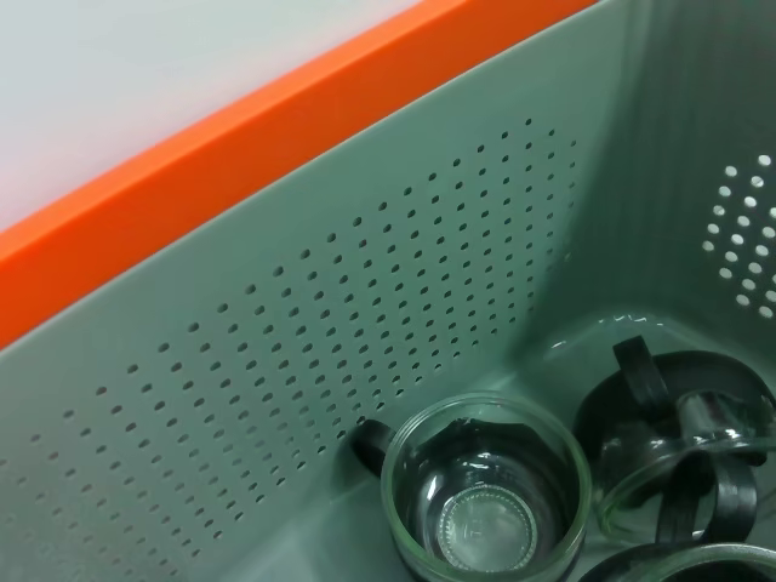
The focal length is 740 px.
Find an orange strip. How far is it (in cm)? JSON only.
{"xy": [81, 241], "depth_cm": 17.9}
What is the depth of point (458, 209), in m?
0.258
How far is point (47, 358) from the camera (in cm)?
19.0
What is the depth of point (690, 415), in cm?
24.5
